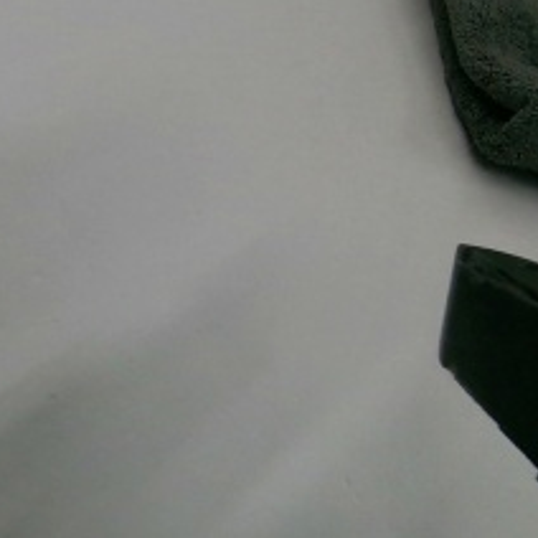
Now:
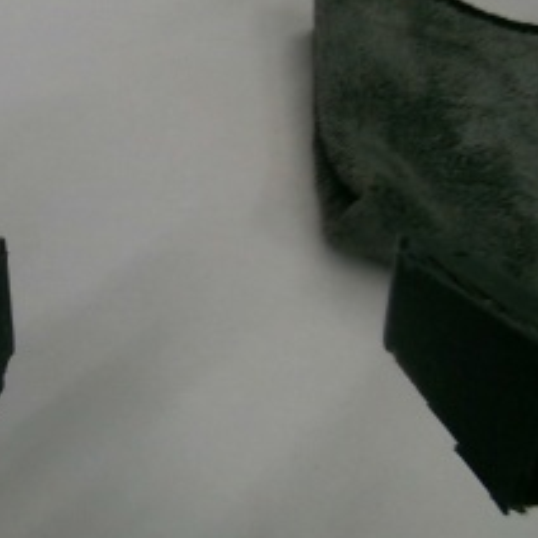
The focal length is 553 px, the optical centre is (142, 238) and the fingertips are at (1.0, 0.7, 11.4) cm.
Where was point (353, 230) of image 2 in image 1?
[517, 139]
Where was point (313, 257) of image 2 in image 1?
[464, 178]
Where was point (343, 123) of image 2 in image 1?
[487, 49]
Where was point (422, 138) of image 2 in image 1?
out of view
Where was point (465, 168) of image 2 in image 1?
out of view
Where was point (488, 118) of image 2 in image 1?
out of view
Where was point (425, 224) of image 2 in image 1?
out of view
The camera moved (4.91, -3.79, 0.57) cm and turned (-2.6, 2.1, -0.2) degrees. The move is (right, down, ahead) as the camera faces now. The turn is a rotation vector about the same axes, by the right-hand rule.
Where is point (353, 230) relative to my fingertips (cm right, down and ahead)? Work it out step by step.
Same point in image 1: (517, 139)
Lens distortion: small
Corrected for the turn = (517, 139) rotated by (2.6, -2.1, 0.2) degrees = (492, 117)
Disparity in x = 492 − 353 = 139 px
Pixels from centre = 492 − 142 = 350 px
Depth = (focal length × move right − pixels from centre × move ahead) ÷ disparity = (553 × 4.91 − 350 × 0.57) ÷ 139 = (2715.23 − 199.5) ÷ 139 = 2515.73 ÷ 139 = 18.1 cm
Right of the camera = (x − centre x) × depth ÷ focal length = (353 − 142) × 18.1 ÷ 553 = 6.9 cm
Down from the camera = (y − centre y) × depth ÷ focal length = (230 − 238) × 18.1 ÷ 553 = -0.3 cm
From the fingertips = (right, down, depth) − fingertips = (6.9, -0.3, 18.1) − (1.0, 0.7, 11.4) = (5.9, -1.0, 6.7) cm
Would closing now pinch that exact spot? no
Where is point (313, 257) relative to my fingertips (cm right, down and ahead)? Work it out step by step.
Same point in image 1: (464, 178)
Lens distortion: small
Corrected for the turn = (464, 178) rotated by (2.6, -2.1, 0.2) degrees = (439, 155)
Disparity in x = 439 − 313 = 126 px
Pixels from centre = 439 − 142 = 297 px
Depth = (focal length × move right − pixels from centre × move ahead) ÷ disparity = (553 × 4.91 − 297 × 0.57) ÷ 126 = (2715.23 − 169.29) ÷ 126 = 2545.94 ÷ 126 = 20.2 cm
Right of the camera = (x − centre x) × depth ÷ focal length = (313 − 142) × 20.2 ÷ 553 = 6.2 cm
Down from the camera = (y − centre y) × depth ÷ focal length = (257 − 238) × 20.2 ÷ 553 = 0.7 cm
From the fingertips = (right, down, depth) − fingertips = (6.2, 0.7, 20.2) − (1.0, 0.7, 11.4) = (5.2, 0.0, 8.8) cm
Would closing now pinch that exact spot? no
